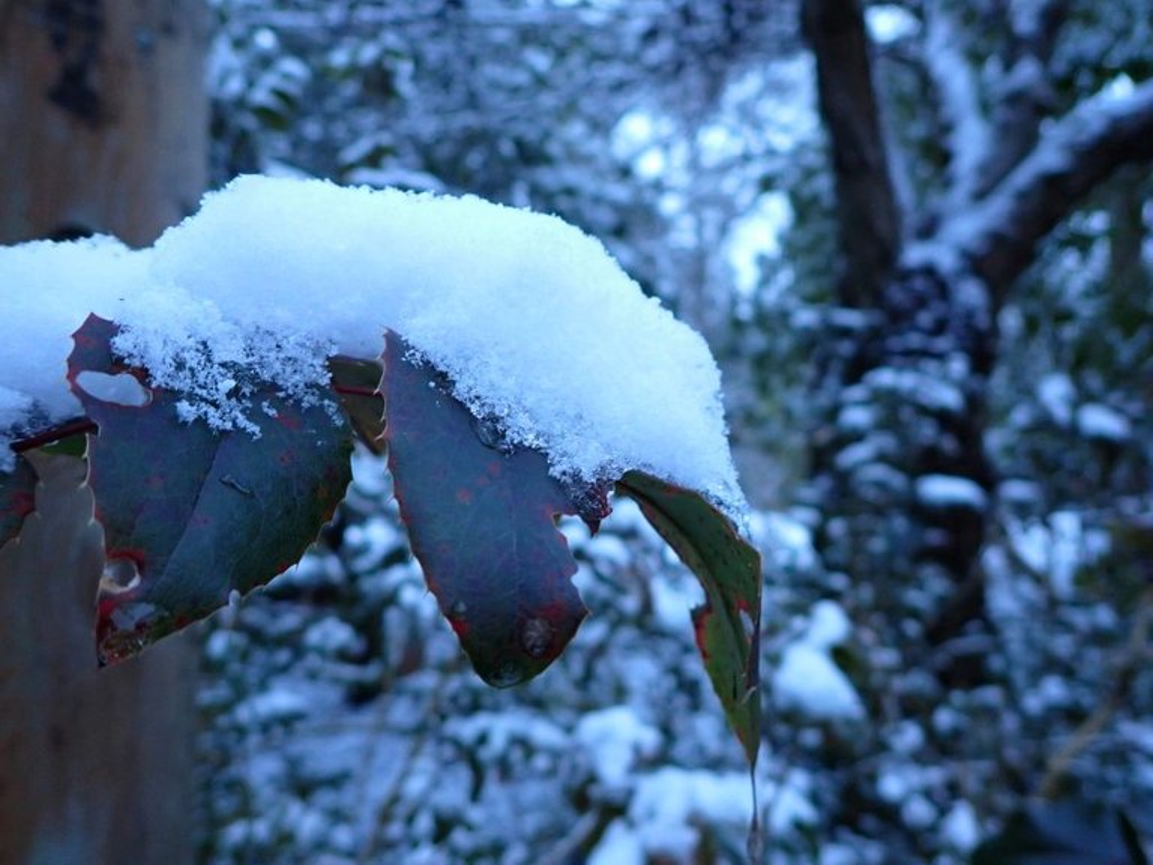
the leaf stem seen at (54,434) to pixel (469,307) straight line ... 7.1 cm
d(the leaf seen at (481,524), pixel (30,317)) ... 8.7 cm
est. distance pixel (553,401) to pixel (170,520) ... 6.5 cm
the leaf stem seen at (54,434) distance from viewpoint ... 20.9 cm
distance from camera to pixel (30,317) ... 22.2 cm
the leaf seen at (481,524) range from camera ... 20.5 cm
